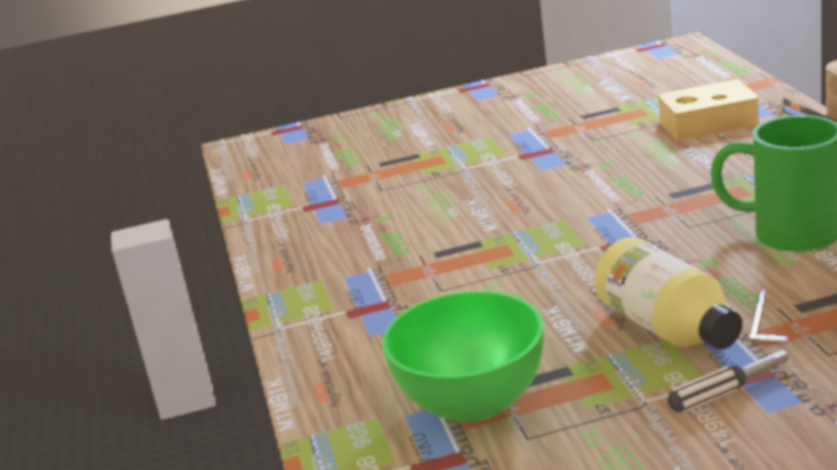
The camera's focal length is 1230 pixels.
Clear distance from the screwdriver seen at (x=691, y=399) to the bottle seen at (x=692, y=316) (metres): 0.02 meters
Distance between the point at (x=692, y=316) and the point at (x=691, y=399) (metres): 0.07 meters
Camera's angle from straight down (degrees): 64 degrees
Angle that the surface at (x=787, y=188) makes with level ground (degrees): 90 degrees
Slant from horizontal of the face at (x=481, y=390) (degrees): 81 degrees
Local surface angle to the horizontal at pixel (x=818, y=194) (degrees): 90 degrees
